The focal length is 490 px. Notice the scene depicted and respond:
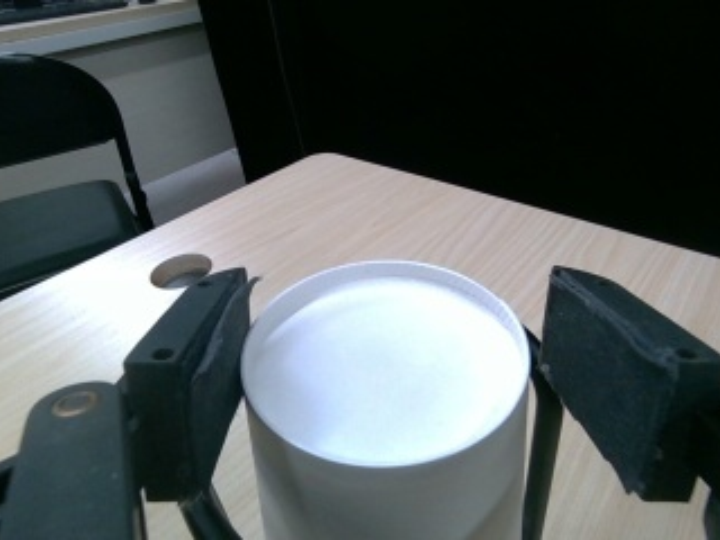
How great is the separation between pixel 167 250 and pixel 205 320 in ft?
1.217

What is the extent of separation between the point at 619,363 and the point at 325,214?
391mm

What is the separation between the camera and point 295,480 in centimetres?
7.9

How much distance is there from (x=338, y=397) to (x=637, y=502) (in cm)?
20.3

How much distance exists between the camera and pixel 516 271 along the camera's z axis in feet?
1.197

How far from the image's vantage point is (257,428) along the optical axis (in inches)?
3.27

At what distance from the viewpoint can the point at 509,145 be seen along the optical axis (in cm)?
109.0

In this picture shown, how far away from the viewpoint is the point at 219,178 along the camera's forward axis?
164.9 cm

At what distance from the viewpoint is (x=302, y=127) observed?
4.815ft

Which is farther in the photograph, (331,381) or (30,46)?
(30,46)

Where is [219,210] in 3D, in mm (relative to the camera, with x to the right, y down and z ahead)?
(-139, -59, 479)

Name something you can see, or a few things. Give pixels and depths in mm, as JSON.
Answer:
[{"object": "top cup", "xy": [383, 383], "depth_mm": 86}]

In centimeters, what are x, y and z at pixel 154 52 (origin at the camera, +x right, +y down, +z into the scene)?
(-59.0, -62.2, 137.9)

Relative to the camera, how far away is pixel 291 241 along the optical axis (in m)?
0.420

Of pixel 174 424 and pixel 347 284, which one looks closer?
pixel 174 424

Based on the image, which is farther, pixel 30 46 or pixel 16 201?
pixel 30 46

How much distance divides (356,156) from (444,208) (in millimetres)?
980

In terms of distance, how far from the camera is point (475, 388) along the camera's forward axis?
0.084 metres
